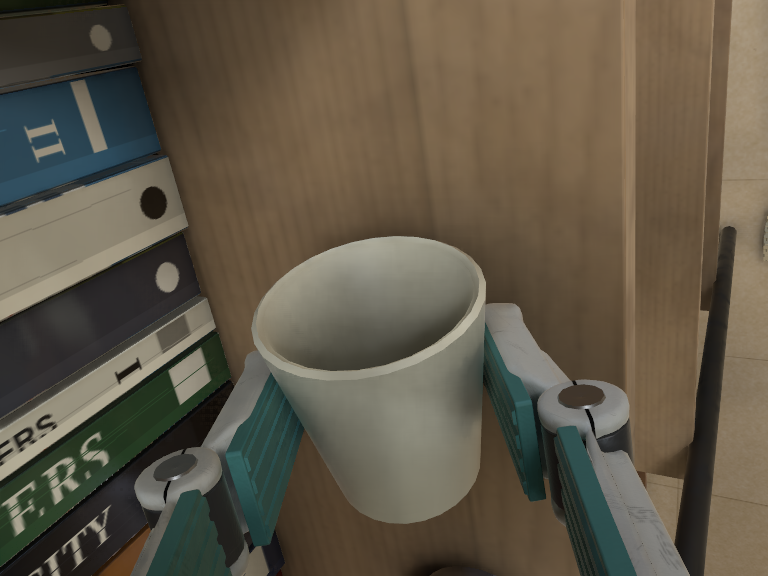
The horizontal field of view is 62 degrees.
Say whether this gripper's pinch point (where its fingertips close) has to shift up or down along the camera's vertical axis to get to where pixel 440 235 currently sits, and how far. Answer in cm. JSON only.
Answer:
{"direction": "up", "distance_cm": 4.4}

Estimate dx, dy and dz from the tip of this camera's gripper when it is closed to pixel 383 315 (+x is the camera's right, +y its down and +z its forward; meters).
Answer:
(-0.001, -0.019, 0.024)

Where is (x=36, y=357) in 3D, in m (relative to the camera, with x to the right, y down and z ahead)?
(-0.112, 0.022, 0.206)

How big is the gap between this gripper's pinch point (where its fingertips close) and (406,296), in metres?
0.032

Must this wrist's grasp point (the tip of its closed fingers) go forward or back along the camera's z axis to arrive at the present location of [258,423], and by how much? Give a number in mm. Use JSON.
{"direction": "back", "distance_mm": 25}

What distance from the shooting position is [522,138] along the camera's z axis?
17.7 centimetres

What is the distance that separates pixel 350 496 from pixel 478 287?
0.071m

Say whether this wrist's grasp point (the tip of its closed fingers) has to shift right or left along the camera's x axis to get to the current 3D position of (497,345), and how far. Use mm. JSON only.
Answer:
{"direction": "right", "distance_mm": 26}

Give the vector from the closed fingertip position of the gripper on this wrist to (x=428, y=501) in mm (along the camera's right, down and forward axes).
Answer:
(11, 30, 2)

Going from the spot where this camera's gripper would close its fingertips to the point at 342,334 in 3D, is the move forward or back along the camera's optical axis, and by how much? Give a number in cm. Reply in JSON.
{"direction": "forward", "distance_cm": 2.2}

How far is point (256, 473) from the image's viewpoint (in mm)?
137

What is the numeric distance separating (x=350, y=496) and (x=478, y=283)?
0.235 feet

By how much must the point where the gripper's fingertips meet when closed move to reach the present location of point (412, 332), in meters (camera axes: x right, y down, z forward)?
(0.008, -0.014, 0.025)

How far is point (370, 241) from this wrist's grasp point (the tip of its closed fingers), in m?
0.044

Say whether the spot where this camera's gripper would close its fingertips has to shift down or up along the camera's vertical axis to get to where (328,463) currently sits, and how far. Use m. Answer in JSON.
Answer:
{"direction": "down", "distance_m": 0.020}

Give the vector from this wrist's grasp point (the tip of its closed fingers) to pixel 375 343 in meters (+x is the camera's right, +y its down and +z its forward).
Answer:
(-0.004, -0.010, 0.028)

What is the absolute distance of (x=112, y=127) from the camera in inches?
8.80

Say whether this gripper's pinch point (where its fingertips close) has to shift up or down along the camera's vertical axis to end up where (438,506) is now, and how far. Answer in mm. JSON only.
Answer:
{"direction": "down", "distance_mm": 32}

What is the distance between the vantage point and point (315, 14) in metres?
0.190

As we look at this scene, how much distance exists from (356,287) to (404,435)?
5.3cm
